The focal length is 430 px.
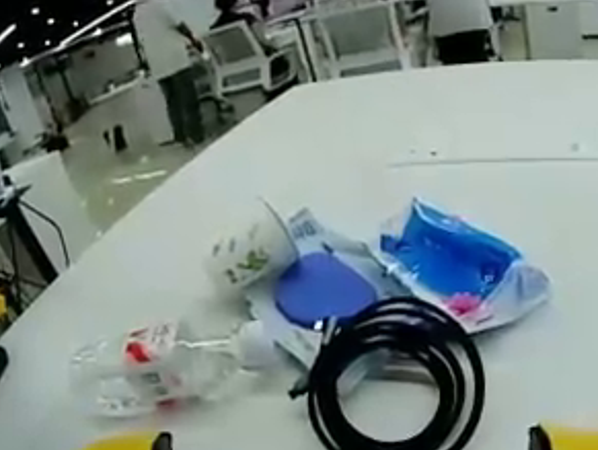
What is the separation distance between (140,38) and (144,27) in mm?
96

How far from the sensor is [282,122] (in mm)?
940

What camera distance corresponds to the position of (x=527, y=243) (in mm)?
361

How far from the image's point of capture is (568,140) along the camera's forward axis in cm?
51.4

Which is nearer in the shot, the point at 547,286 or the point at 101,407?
the point at 547,286

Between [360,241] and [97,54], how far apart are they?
6.097 meters

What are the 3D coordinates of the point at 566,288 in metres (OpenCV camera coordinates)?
(0.212, 0.049, 0.298)

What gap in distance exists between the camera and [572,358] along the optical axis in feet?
0.792

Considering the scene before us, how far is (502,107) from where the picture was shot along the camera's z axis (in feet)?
2.233

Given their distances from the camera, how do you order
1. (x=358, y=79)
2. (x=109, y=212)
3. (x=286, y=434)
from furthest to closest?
(x=109, y=212) → (x=358, y=79) → (x=286, y=434)

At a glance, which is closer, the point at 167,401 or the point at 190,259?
the point at 167,401

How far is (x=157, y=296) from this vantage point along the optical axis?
469 mm

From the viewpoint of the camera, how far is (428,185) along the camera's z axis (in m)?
0.509

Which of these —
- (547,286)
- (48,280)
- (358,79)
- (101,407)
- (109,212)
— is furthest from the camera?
(109,212)

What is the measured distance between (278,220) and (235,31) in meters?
2.885

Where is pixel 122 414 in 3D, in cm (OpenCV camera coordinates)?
(-15.5, 15.7, 32.6)

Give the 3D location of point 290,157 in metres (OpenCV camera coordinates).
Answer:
(-0.015, -0.115, 0.730)

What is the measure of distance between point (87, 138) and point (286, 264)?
18.169ft

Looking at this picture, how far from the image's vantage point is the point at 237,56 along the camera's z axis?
9.847 ft

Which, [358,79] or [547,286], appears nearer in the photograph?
[547,286]

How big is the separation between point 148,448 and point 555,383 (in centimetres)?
25.1

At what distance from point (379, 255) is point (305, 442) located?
17.1cm

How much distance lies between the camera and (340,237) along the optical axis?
43.6cm
